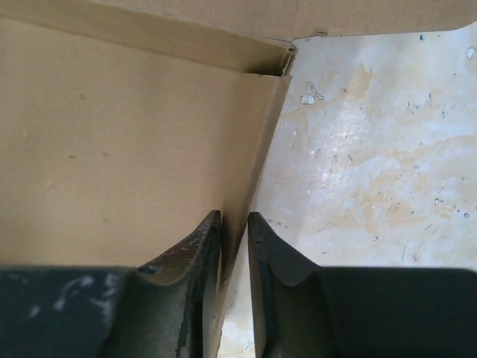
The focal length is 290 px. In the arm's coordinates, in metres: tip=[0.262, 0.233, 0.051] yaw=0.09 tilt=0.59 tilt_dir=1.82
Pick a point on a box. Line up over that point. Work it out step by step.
Box: pixel (139, 110)
Spot straight below the gripper: (235, 207)
Offset right in the image ≈ -0.060 m
Offset up in the image ≈ 0.053 m
Image right, in the arm's axes = (cos(yaw), sin(yaw)) = (cos(0.09), sin(0.09)) = (0.996, 0.090)
Image up, in the arm's axes = (-sin(yaw), cos(yaw)) = (-0.090, 0.996)
Move = offset right * image right + offset up * image up = -0.060 * (0.996, 0.090) + 0.053 * (-0.090, 0.996) = (-0.065, 0.047) m
New position = tip + move = (0.262, 0.233) + (-0.065, 0.047) = (0.197, 0.280) m
Length of the move = sqrt((-0.065)^2 + 0.047^2) = 0.080 m
Already lined up (within 0.02 m)? 0.080 >= 0.02, so no
